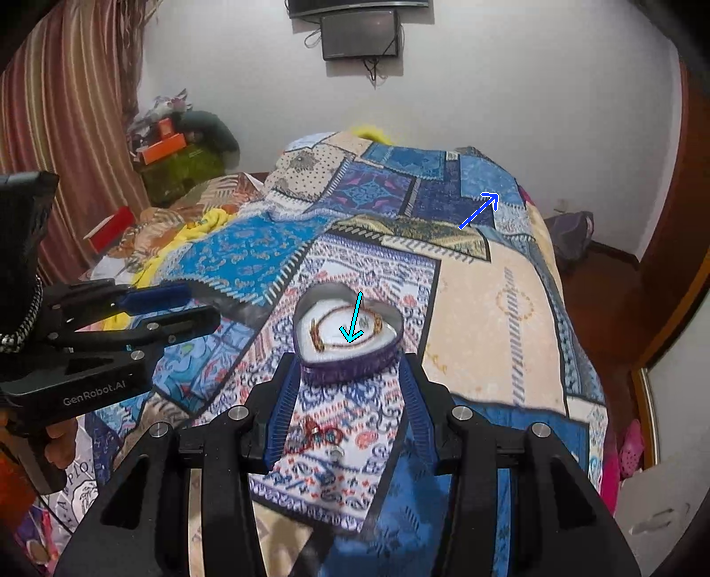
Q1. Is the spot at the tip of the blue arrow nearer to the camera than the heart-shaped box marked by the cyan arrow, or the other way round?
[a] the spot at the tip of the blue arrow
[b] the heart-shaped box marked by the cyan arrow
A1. b

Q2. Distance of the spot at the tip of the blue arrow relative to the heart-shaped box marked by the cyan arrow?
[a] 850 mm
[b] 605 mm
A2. b

